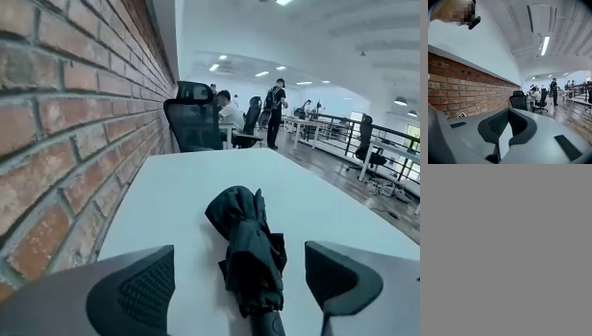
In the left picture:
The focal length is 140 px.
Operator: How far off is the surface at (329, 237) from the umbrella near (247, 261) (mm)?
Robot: 188 mm
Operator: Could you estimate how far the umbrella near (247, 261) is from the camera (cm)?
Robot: 13.5 cm
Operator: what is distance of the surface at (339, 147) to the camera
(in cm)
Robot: 255.3 cm
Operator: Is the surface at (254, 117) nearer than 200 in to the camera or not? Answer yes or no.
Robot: yes
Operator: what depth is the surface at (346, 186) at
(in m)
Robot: 1.554 m
